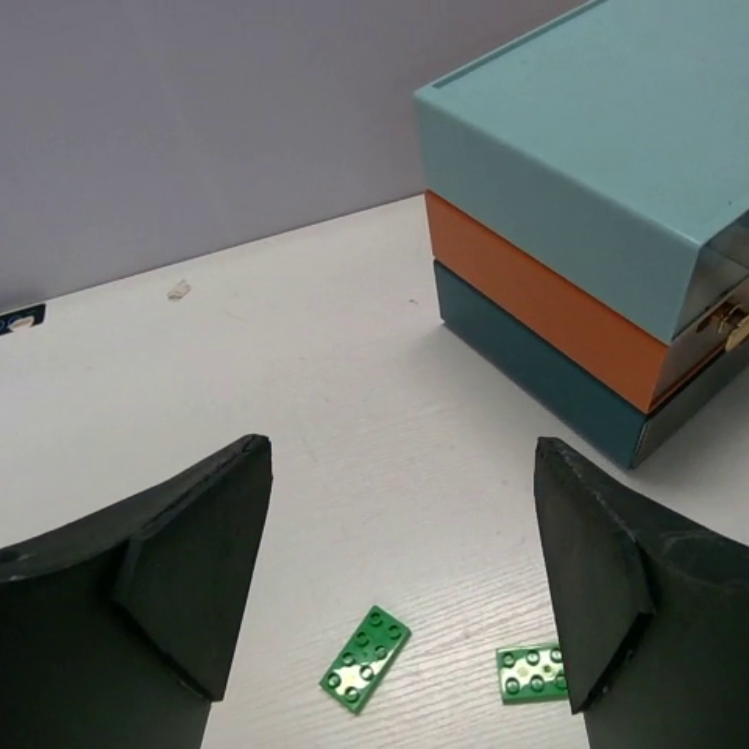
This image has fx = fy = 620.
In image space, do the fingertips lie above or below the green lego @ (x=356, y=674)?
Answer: Above.
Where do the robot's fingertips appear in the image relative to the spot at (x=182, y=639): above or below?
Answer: Above.
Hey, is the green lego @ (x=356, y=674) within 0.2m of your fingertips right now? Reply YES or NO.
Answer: NO.
